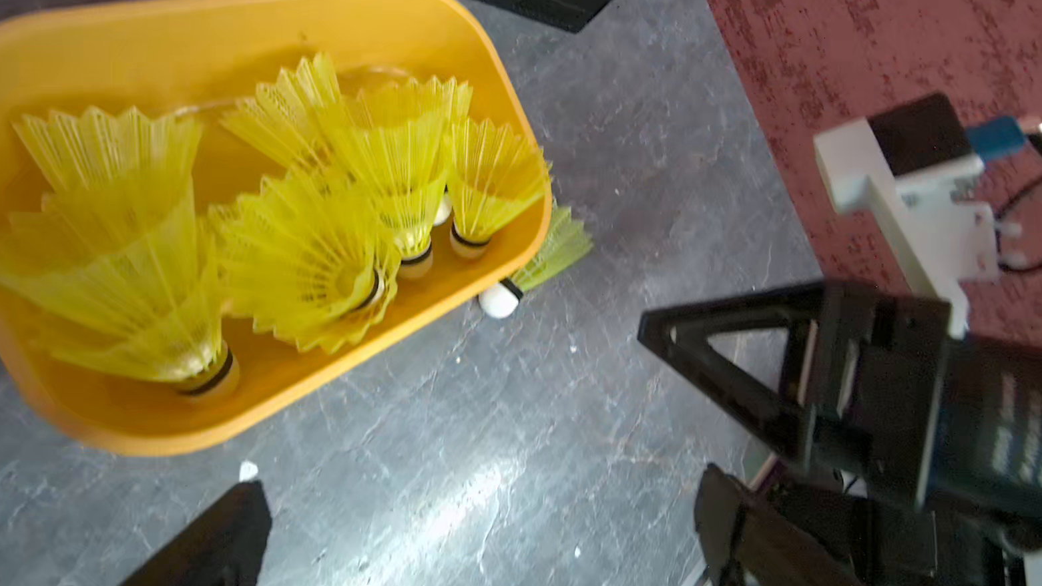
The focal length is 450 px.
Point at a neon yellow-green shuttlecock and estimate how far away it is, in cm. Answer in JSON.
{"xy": [273, 119], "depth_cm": 21.9}
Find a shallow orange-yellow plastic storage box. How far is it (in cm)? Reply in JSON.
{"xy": [162, 55], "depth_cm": 20.4}
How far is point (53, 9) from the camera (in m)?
0.225
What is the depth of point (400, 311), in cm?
23.4
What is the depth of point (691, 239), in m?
0.433
